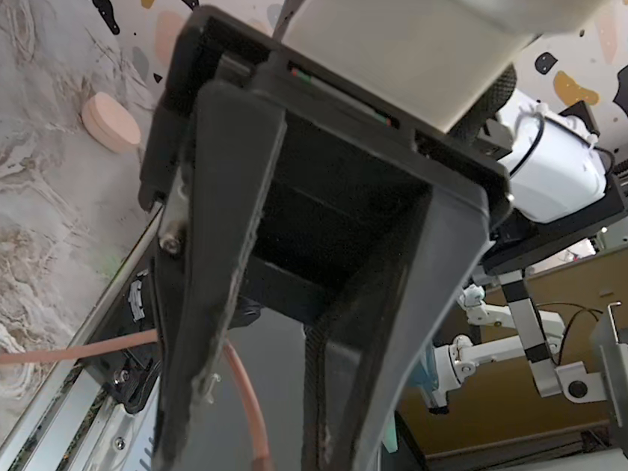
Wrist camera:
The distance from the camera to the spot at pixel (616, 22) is 24.6 inches.
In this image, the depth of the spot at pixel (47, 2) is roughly 19.8 inches.
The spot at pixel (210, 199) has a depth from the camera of 4.3 inches.
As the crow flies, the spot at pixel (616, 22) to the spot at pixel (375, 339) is 25.1 inches.
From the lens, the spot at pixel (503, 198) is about 6.1 inches away.
